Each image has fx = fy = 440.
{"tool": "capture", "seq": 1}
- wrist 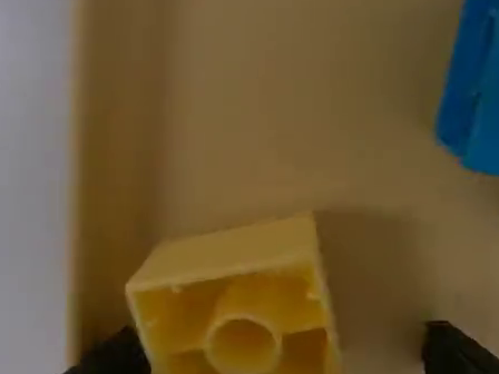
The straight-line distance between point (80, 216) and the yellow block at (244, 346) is forty-two millimetres.
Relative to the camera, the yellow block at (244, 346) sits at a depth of seventy-eight millimetres.
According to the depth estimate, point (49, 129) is ninety-seven millimetres from the camera.
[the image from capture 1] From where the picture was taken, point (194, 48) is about eighty-eight millimetres away.
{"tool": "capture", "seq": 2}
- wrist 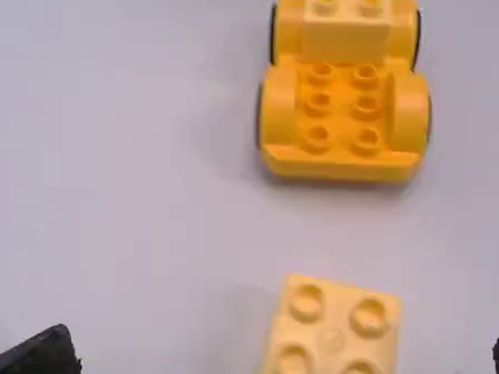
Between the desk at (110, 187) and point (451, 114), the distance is one hundred forty millimetres.
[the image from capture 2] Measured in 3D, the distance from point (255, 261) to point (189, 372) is thirty-nine millimetres.
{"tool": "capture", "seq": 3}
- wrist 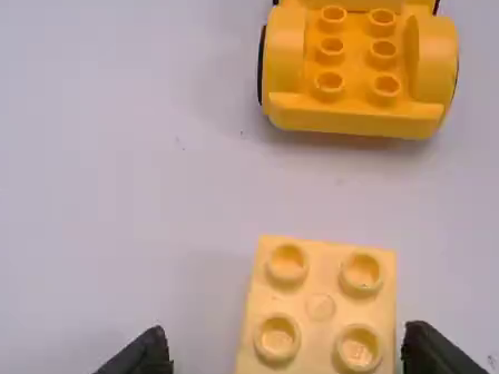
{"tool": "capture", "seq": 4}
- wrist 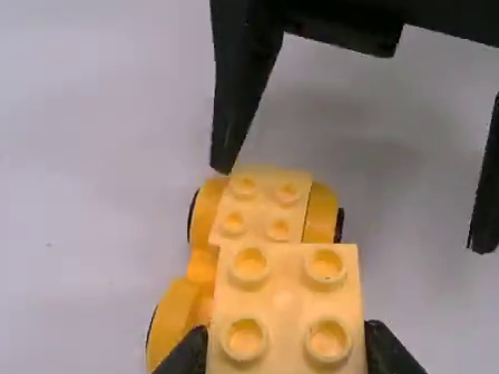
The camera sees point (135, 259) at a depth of one hundred ninety-four millimetres.
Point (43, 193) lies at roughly two hundred seventeen millimetres from the camera.
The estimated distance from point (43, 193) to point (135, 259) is sixty-one millimetres.
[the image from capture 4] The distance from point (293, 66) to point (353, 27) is ninety-five millimetres.
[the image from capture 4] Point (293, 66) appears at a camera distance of two hundred sixty-six millimetres.
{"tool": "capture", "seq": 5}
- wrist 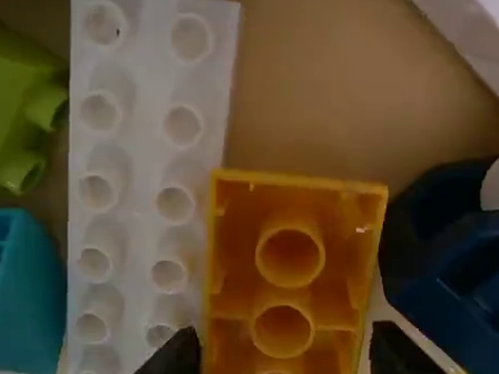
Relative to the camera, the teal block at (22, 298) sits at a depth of ninety-seven millimetres.
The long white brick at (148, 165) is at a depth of ninety-five millimetres.
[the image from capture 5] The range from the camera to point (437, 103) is ninety-two millimetres.
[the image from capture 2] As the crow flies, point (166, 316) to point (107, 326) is eighteen millimetres.
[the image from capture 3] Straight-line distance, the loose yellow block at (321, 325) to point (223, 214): fifty-four millimetres.
